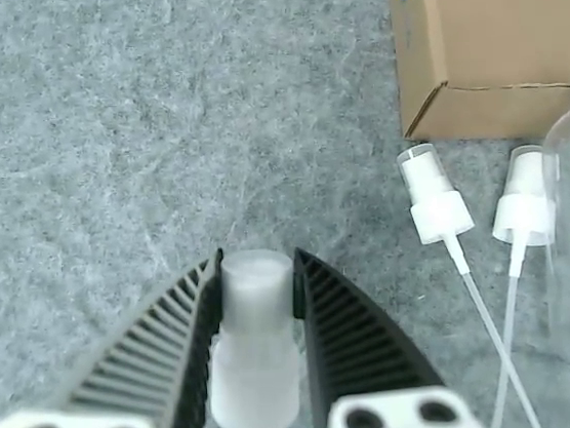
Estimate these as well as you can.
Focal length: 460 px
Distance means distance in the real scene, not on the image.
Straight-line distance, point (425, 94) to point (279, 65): 72 millimeters.
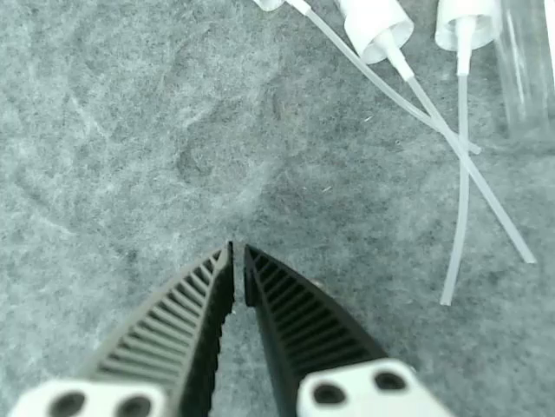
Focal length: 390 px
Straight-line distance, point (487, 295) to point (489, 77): 77 millimeters.
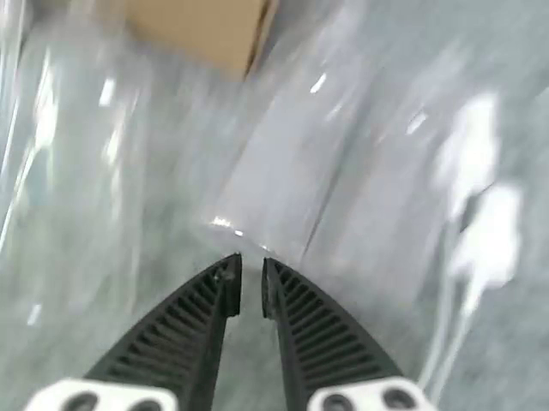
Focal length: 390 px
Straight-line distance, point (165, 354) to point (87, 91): 121 millimeters.
